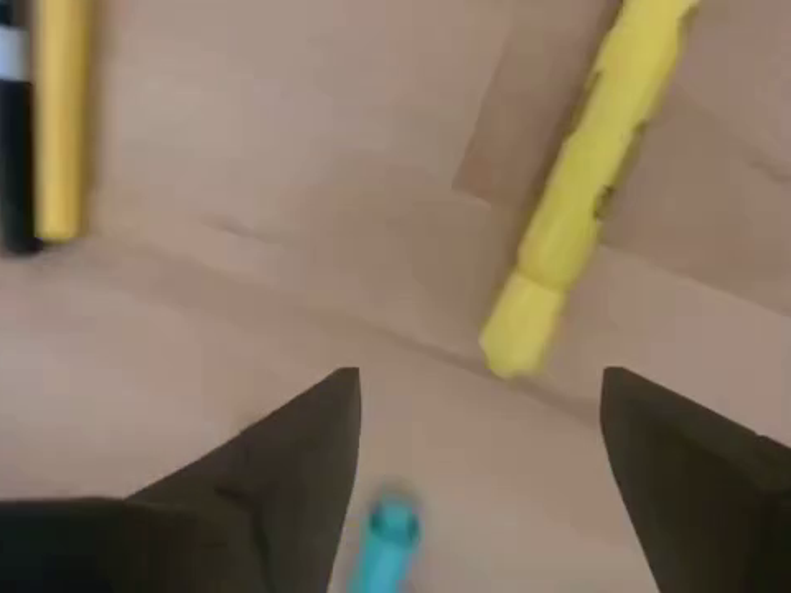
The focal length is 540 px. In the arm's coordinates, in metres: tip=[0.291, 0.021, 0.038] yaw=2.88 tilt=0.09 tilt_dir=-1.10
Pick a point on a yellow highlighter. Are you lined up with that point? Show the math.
Yellow highlighter: at (641, 43)
Where the gripper would land: (481, 320)
Error right in the image ~ 0.036 m
Error up in the image ~ 0.071 m
Image right, in the arm's axes = (cos(yaw), sin(yaw)) = (cos(2.88), sin(2.88)) = (-0.966, 0.259)
Image up, in the arm's axes = (-sin(yaw), cos(yaw)) = (-0.259, -0.966)
Move = error right * image right + error up * image up = 0.036 * (-0.966, 0.259) + 0.071 * (-0.259, -0.966) = (-0.053, -0.059) m
New position = tip + move = (0.291, 0.021) + (-0.053, -0.059) = (0.238, -0.038) m
Distance to move = sqrt((-0.053)**2 + (-0.059)**2) = 0.079 m
Lined up (within 0.02 m)? 0.079 >= 0.02, so no
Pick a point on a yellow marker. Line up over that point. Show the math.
Yellow marker: at (63, 214)
Where the gripper would land: (481, 320)
Error right in the image ~ -0.117 m
Error up in the image ~ 0.030 m
Image right, in the arm's axes = (cos(yaw), sin(yaw)) = (cos(2.88), sin(2.88)) = (-0.966, 0.259)
Image up, in the arm's axes = (-sin(yaw), cos(yaw)) = (-0.259, -0.966)
Move = error right * image right + error up * image up = -0.117 * (-0.966, 0.259) + 0.030 * (-0.259, -0.966) = (0.105, -0.059) m
New position = tip + move = (0.291, 0.021) + (0.105, -0.059) = (0.396, -0.038) m
Distance to move = sqrt(0.105**2 + (-0.059)**2) = 0.120 m
Lined up to begin with (within 0.02 m)? 0.120 >= 0.02, so no
